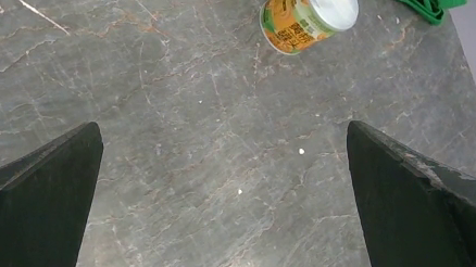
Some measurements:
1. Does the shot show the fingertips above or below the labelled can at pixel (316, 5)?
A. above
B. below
B.
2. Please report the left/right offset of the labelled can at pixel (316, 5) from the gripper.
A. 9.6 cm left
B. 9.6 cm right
B.
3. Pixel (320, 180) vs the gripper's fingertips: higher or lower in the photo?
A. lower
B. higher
A.
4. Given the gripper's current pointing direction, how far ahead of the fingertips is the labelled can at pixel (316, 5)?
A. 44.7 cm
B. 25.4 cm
B.
